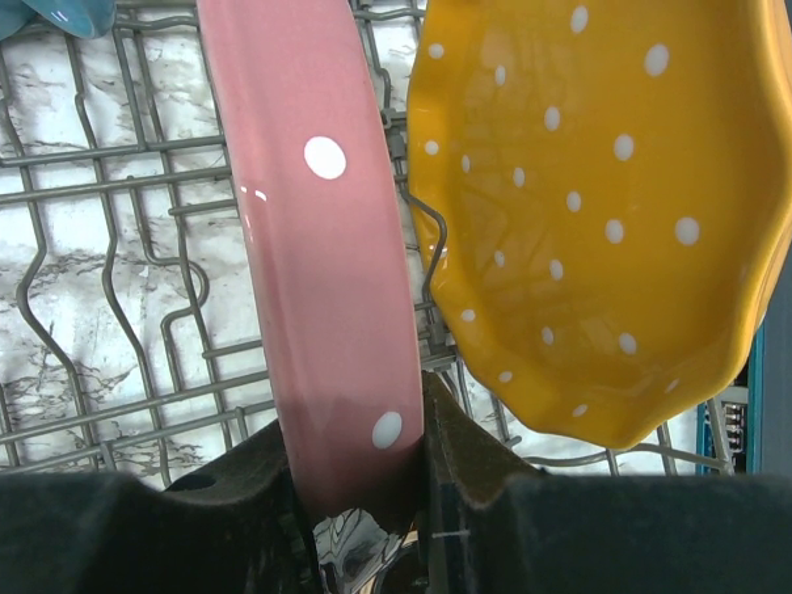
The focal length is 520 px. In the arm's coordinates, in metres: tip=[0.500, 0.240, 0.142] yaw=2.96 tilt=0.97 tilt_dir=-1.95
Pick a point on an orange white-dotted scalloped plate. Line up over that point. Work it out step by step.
Orange white-dotted scalloped plate: at (607, 156)
Going straight down, the gripper lands at: (328, 373)
Error right in the picture ≈ 0.073 m
Error up in the picture ≈ 0.072 m
Picture right, in the arm's axes = (cos(yaw), sin(yaw)) = (cos(2.96), sin(2.96)) = (-0.984, 0.181)
Picture up, in the arm's axes = (-sin(yaw), cos(yaw)) = (-0.181, -0.984)
Move = error right * picture right + error up * picture up = 0.073 * (-0.984, 0.181) + 0.072 * (-0.181, -0.984) = (-0.085, -0.058) m
Target = tip + move = (0.500, 0.240) + (-0.085, -0.058) = (0.415, 0.182) m
Distance to move = sqrt((-0.085)^2 + (-0.058)^2) = 0.103 m
Lined up to begin with (within 0.02 m)? 0.103 >= 0.02, so no
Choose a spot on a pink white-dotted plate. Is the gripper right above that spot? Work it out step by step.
Pink white-dotted plate: at (314, 182)
Going straight down, the gripper lands at: (328, 373)
Error right in the picture ≈ -0.027 m
Error up in the picture ≈ 0.036 m
Picture right, in the arm's axes = (cos(yaw), sin(yaw)) = (cos(2.96), sin(2.96)) = (-0.984, 0.181)
Picture up, in the arm's axes = (-sin(yaw), cos(yaw)) = (-0.181, -0.984)
Move = error right * picture right + error up * picture up = -0.027 * (-0.984, 0.181) + 0.036 * (-0.181, -0.984) = (0.020, -0.040) m
Target = tip + move = (0.500, 0.240) + (0.020, -0.040) = (0.520, 0.200) m
Distance to move = sqrt(0.020^2 + (-0.040)^2) = 0.045 m
Lined up (within 0.02 m)? 0.045 >= 0.02, so no
